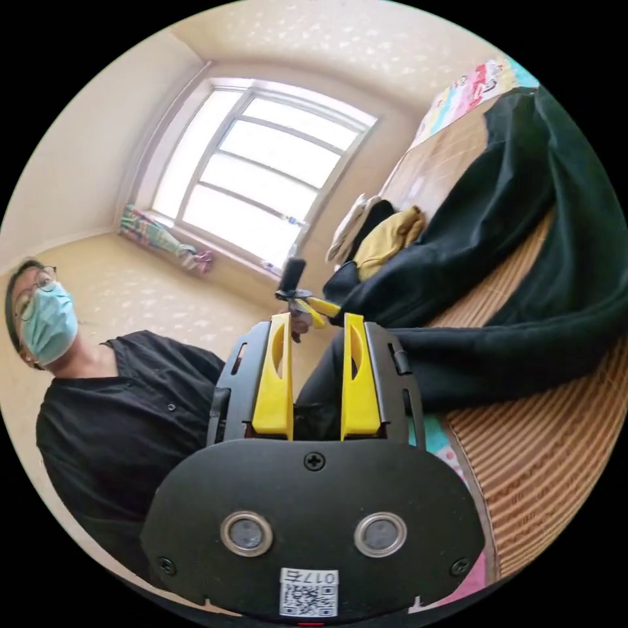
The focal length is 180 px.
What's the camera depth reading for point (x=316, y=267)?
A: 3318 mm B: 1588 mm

B

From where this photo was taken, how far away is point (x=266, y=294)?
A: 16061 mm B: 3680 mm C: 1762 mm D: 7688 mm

C

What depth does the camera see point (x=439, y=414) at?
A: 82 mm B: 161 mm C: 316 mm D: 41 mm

B

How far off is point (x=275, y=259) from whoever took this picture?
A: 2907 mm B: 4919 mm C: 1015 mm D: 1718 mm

D

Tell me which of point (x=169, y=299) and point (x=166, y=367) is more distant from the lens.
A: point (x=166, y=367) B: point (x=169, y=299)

B

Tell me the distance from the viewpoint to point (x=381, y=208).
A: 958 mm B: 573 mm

B

